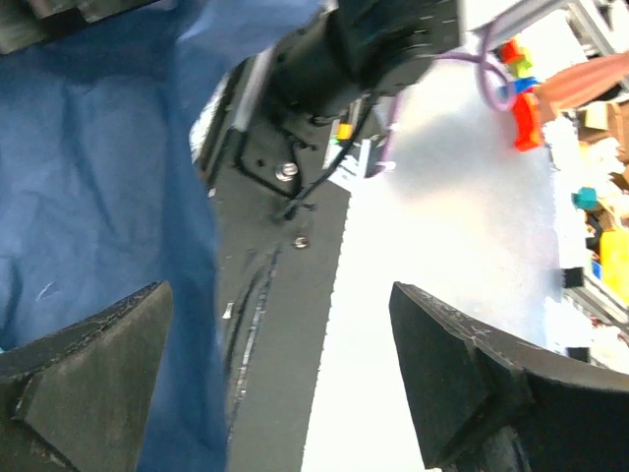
Tell me the distance from the viewpoint to the point at (382,281). (in mm) Answer: roughly 366 mm
Which is nearest the camera out of the point at (471,277) and the point at (521,368)? Answer: the point at (521,368)
What is the direct line distance between the point at (382,281) and the point at (521,368)? (in mm) Answer: roughly 292 mm
How far off is the point at (7,204) from the point at (471,277)? (in mm) Answer: roughly 412 mm
